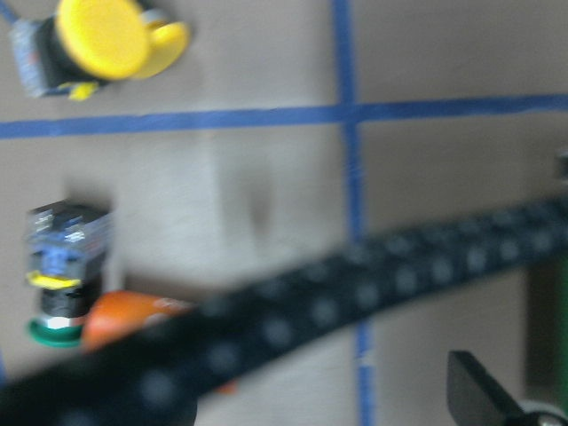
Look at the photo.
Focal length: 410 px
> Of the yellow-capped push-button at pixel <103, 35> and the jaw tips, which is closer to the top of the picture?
the yellow-capped push-button at pixel <103, 35>
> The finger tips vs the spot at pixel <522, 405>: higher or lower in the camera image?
higher
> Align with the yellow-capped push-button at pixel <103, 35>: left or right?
left
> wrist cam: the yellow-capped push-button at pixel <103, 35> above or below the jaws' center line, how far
up: 0.132 m
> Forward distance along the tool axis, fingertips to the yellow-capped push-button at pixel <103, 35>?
0.031 m
